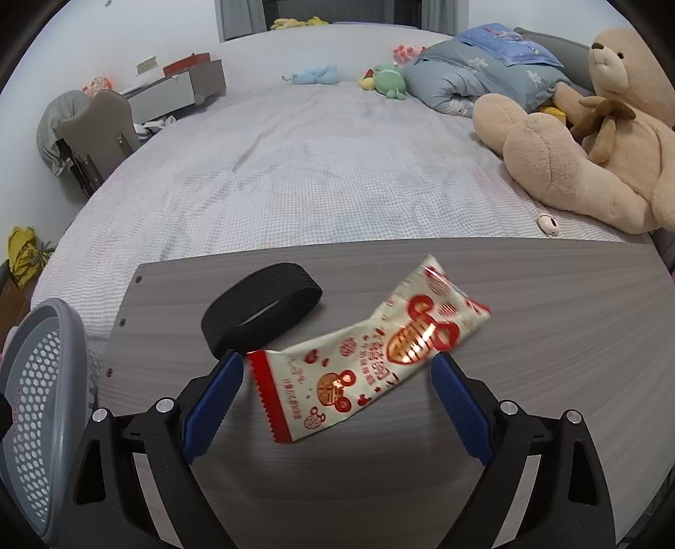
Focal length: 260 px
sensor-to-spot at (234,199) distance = 40 cm
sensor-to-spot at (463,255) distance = 17 cm
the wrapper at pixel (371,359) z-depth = 12 cm
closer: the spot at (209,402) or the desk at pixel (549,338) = the spot at (209,402)
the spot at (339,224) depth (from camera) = 35 cm
